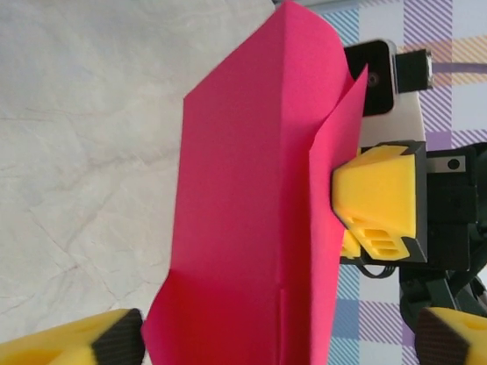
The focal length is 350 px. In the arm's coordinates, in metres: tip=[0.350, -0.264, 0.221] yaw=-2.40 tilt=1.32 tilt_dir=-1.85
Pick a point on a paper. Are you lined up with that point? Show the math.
Paper: at (237, 331)
Going straight down, the gripper lands: left of the image
Error right in the image ≈ 0.011 m
Error up in the image ≈ -0.006 m
Image right, in the arm's axes = (cos(yaw), sin(yaw)) = (cos(-2.40), sin(-2.40)) = (-0.737, -0.675)
Image up, in the arm's axes = (-sin(yaw), cos(yaw)) = (0.675, -0.737)
Move = error right × image right + error up × image up = 0.011 × (-0.737, -0.675) + (-0.006) × (0.675, -0.737) = (-0.012, -0.003) m
Target = tip + move = (0.350, -0.264) + (-0.012, -0.003) = (0.338, -0.267) m
Distance to move = √((-0.012)² + (-0.003)²) = 0.012 m
Lined up (within 0.02 m)? 0.012 < 0.02, so yes
